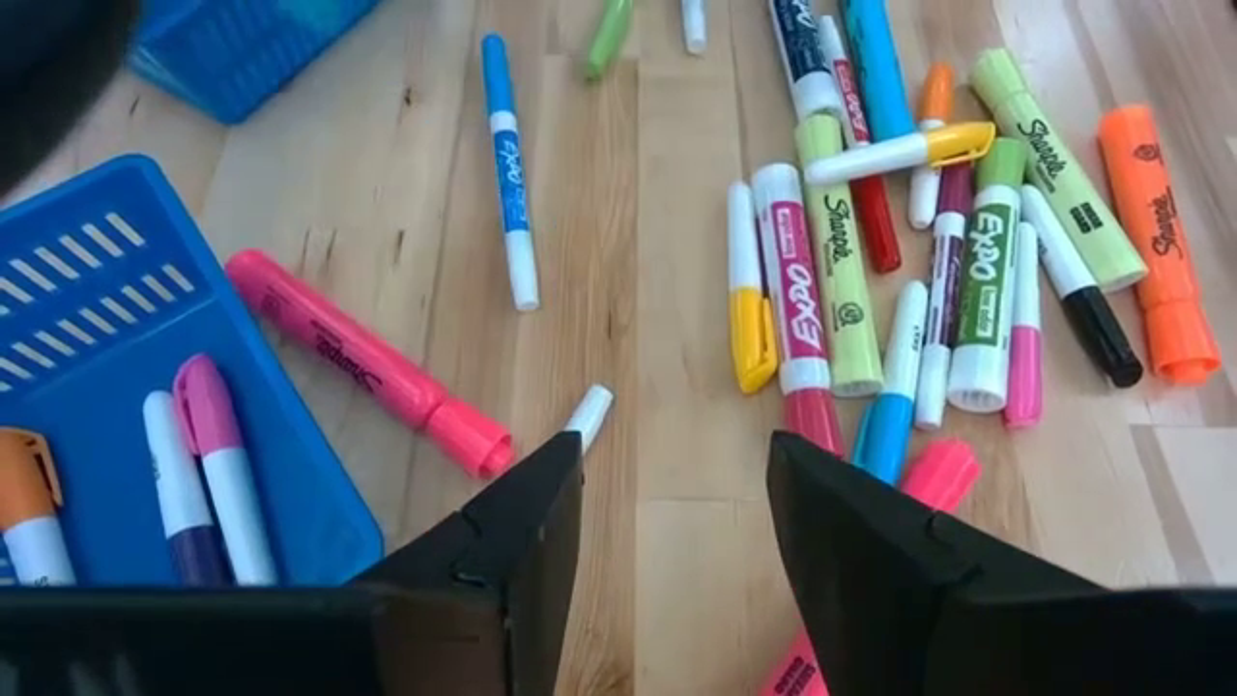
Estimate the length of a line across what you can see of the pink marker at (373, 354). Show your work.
Physical size ≈ 1.6 cm
Endpoints: (355, 379), (384, 341)
Size in the image = sqrt((384 - 355)^2 + (379 - 341)^2) = 48 px
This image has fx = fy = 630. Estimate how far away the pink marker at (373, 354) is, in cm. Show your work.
Depth = focal length * physical size / size in the image = 630 * 1.6 / 48 = 21.0 cm
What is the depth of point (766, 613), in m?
0.195
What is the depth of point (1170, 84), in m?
0.290
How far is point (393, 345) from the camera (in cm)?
22.7
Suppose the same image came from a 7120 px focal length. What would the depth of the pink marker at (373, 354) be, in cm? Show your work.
Depth = focal length * physical size / size in the image = 7120 * 1.6 / 48 = 237.3 cm
